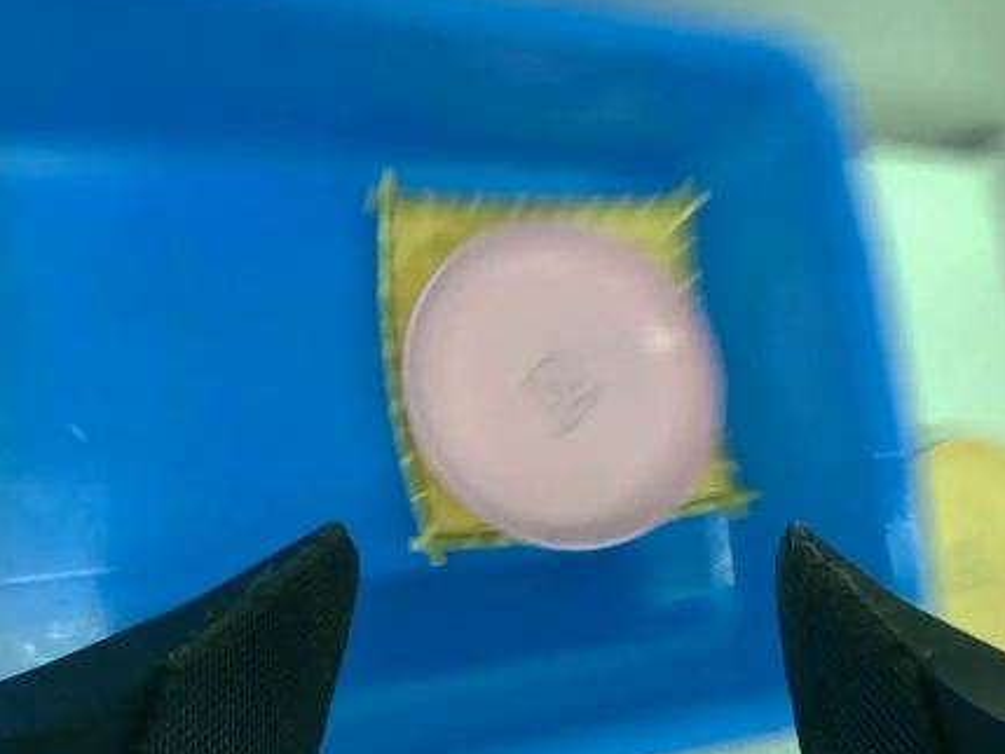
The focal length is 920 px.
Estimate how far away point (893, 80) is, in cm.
67.5
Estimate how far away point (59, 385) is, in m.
0.469
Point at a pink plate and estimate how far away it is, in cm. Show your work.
Location: (563, 375)
Opposite edges: (442, 267), (679, 504)
Span in the image = √((679 − 442)² + (504 − 267)²) = 335 px
Actual span ≈ 20.2 cm
Distance = focal length × actual span ÷ span in the image = 920 × 20.2 ÷ 335 = 55.5 cm
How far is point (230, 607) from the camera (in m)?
0.105
